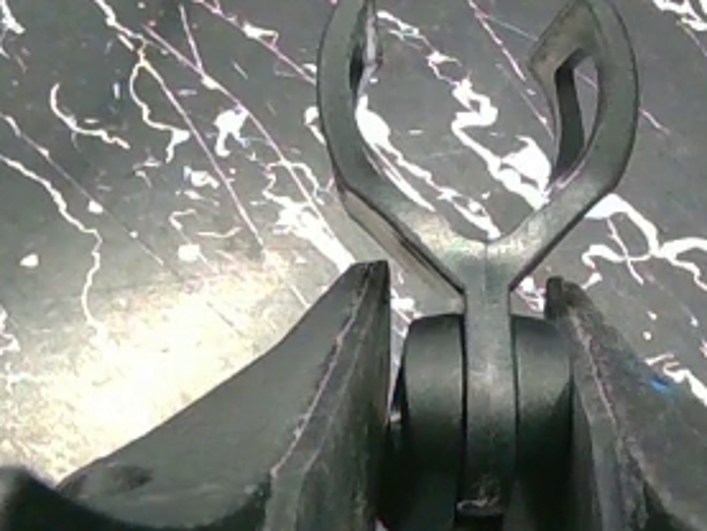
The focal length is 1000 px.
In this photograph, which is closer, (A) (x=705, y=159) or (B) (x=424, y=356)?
(B) (x=424, y=356)

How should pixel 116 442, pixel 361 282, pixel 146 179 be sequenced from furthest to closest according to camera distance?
pixel 146 179
pixel 116 442
pixel 361 282

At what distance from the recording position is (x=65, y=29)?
15.19 inches

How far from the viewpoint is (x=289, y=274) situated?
0.332 meters

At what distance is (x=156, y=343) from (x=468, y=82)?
153 millimetres

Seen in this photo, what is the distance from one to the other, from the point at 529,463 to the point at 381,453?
1.9 cm

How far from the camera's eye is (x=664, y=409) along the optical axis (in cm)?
9.1

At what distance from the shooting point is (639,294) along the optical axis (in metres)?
0.333

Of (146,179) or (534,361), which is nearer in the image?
(534,361)

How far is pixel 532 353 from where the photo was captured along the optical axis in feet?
0.384

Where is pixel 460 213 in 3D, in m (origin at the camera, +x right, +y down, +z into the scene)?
(0.038, -0.018, 0.347)

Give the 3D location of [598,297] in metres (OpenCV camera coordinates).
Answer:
(0.083, 0.011, 0.332)

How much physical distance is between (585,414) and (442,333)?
27 mm

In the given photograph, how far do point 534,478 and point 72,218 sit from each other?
0.839 feet

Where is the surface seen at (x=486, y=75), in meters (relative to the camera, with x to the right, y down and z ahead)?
(0.052, -0.074, 0.383)

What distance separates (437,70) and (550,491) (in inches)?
11.29

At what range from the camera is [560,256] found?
340 millimetres

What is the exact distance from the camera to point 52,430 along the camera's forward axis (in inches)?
11.91

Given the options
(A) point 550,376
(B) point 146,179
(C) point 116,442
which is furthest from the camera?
(B) point 146,179

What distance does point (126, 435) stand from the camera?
0.302m

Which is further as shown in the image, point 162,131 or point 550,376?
point 162,131

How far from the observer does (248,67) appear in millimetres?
379

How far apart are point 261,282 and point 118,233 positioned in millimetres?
50
